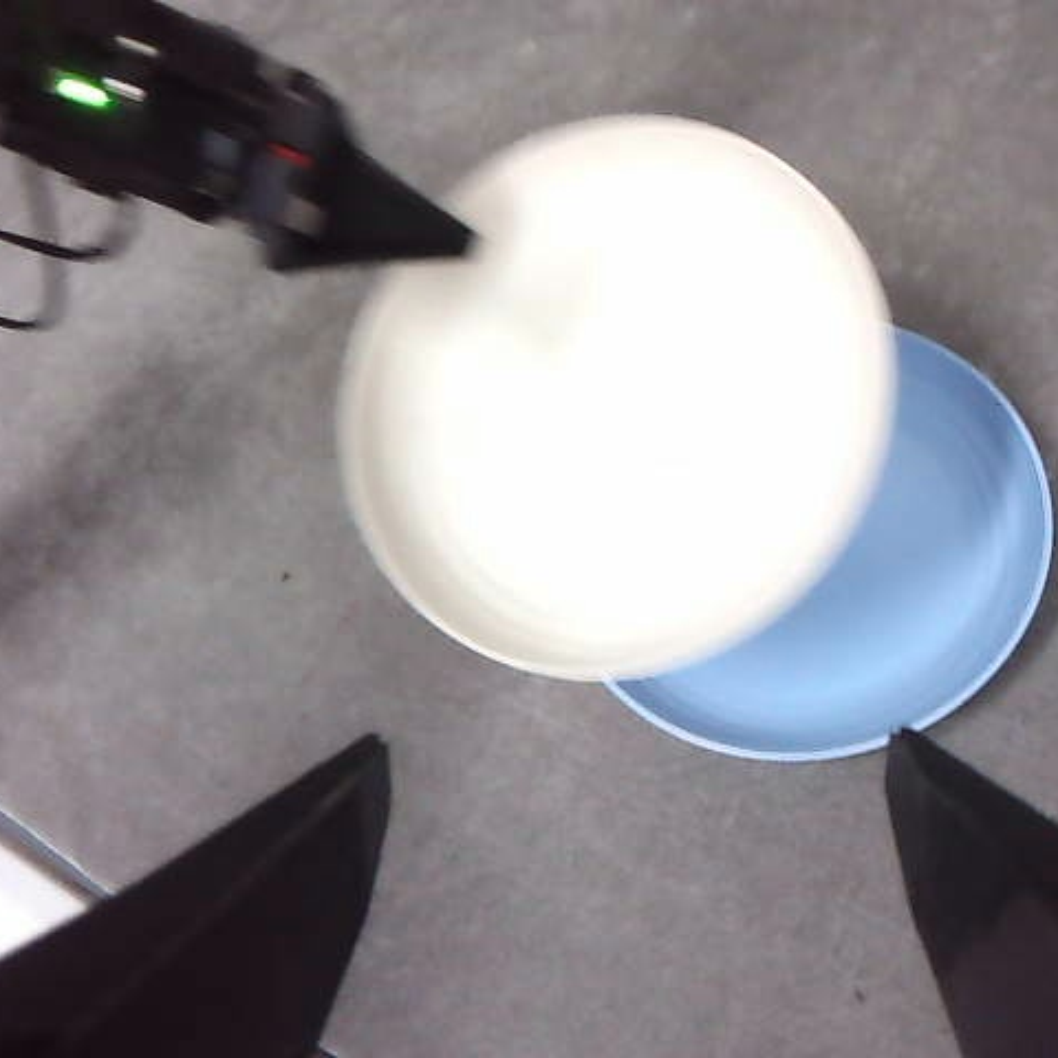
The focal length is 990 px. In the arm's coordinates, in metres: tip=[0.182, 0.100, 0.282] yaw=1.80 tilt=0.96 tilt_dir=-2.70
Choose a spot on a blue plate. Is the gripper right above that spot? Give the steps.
Blue plate: pixel (924, 605)
Where the gripper would land: (857, 1007)
Offset right in the image ≈ 0.043 m
Offset up in the image ≈ 0.142 m
Image right, in the arm's axes = (cos(yaw), sin(yaw)) = (cos(1.80), sin(1.80)) = (-0.227, 0.974)
Image up, in the arm's axes = (-sin(yaw), cos(yaw)) = (-0.974, -0.227)
Move = offset right × image right + offset up × image up = 0.043 × (-0.227, 0.974) + 0.142 × (-0.974, -0.227) = (-0.148, 0.010) m
Goal = tip + move = (0.182, 0.100) + (-0.148, 0.010) = (0.034, 0.110) m
Distance to move = √((-0.148)² + 0.010²) = 0.148 m
Lined up (within 0.02 m)? 0.148 ≥ 0.02, so no
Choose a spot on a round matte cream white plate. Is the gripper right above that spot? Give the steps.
Round matte cream white plate: pixel (616, 417)
Where the gripper would land: (857, 1007)
Offset right in the image ≈ -0.056 m
Offset up in the image ≈ 0.186 m
Image right, in the arm's axes = (cos(yaw), sin(yaw)) = (cos(1.80), sin(1.80)) = (-0.227, 0.974)
Image up, in the arm's axes = (-sin(yaw), cos(yaw)) = (-0.974, -0.227)
Move = offset right × image right + offset up × image up = -0.056 × (-0.227, 0.974) + 0.186 × (-0.974, -0.227) = (-0.168, -0.097) m
Goal = tip + move = (0.182, 0.100) + (-0.168, -0.097) = (0.014, 0.003) m
Distance to move = √((-0.168)² + (-0.097)²) = 0.194 m
Lined up (within 0.02 m)? 0.194 ≥ 0.02, so no
